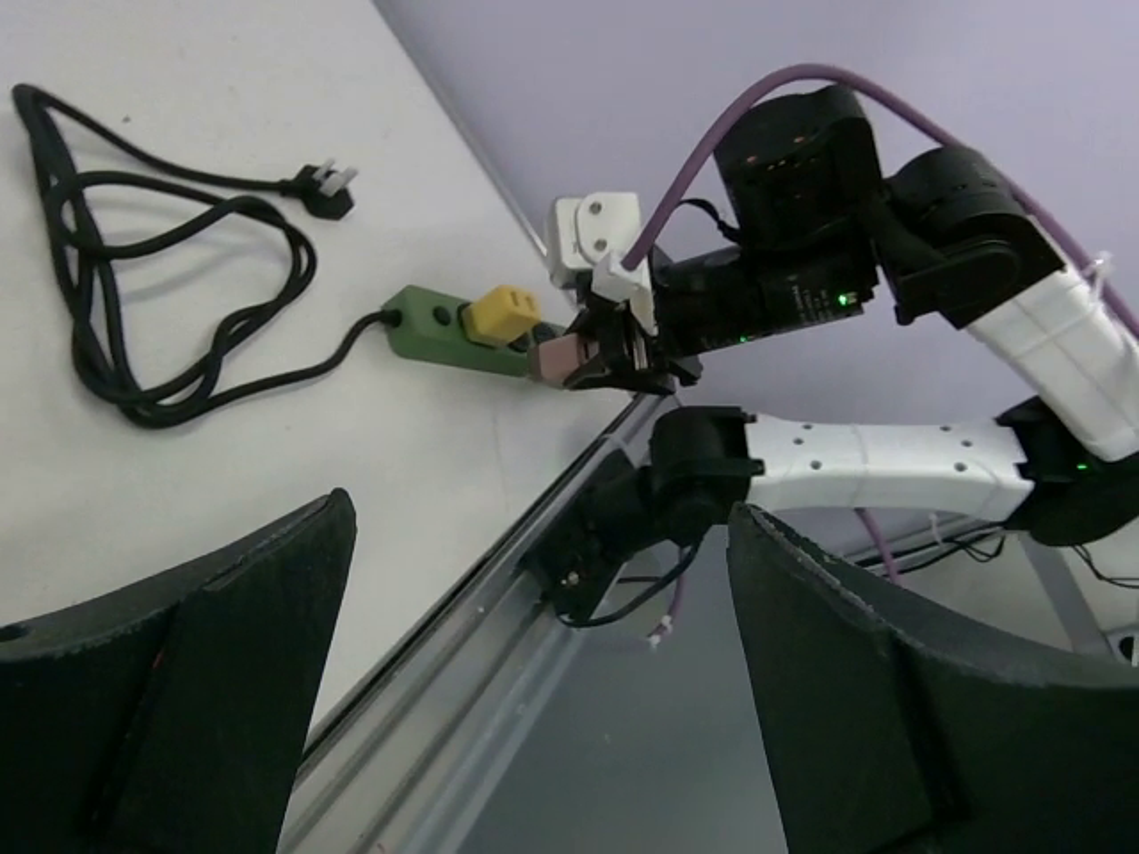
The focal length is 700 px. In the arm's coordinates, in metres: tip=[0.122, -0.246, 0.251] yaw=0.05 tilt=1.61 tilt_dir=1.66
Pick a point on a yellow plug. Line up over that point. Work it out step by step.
Yellow plug: pixel (504, 315)
Where the gripper would land: (97, 752)
Gap right in the picture ~ 0.114 m
Gap up in the picture ~ 0.316 m
Picture right, in the arm's axes = (cos(yaw), sin(yaw)) = (cos(0.05), sin(0.05)) = (0.999, 0.050)
Picture up, in the arm's axes = (-sin(yaw), cos(yaw)) = (-0.050, 0.999)
Move = gap right * picture right + gap up * picture up = 0.114 * (0.999, 0.050) + 0.316 * (-0.050, 0.999) = (0.098, 0.321) m
Goal = tip + move = (0.122, -0.246) + (0.098, 0.321) = (0.220, 0.075) m
Distance to move = sqrt(0.098**2 + 0.321**2) = 0.336 m
Lined up before moving (within 0.02 m)? 0.336 >= 0.02, so no
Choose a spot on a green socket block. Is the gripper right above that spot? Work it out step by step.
Green socket block: pixel (429, 333)
Where the gripper would land: (97, 752)
Gap right in the picture ~ 0.081 m
Gap up in the picture ~ 0.298 m
Picture right, in the arm's axes = (cos(yaw), sin(yaw)) = (cos(0.05), sin(0.05)) = (0.999, 0.050)
Picture up, in the arm's axes = (-sin(yaw), cos(yaw)) = (-0.050, 0.999)
Move = gap right * picture right + gap up * picture up = 0.081 * (0.999, 0.050) + 0.298 * (-0.050, 0.999) = (0.066, 0.302) m
Goal = tip + move = (0.122, -0.246) + (0.066, 0.302) = (0.188, 0.056) m
Distance to move = sqrt(0.066**2 + 0.302**2) = 0.309 m
Lined up (within 0.02 m)? 0.309 >= 0.02, so no
